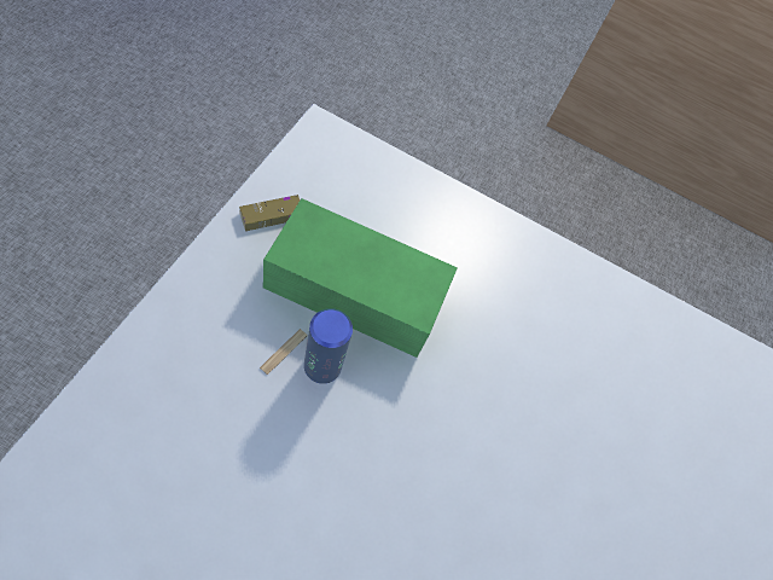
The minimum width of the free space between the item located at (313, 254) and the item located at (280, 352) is 3.5cm.
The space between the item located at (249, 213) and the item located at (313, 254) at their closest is 1.6cm.
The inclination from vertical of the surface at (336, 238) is 90 degrees.
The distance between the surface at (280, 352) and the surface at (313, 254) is 14.4cm.
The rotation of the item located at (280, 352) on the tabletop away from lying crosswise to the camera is 51 degrees.
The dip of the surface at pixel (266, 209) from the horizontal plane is 0 degrees.
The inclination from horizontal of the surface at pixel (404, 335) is 90 degrees.
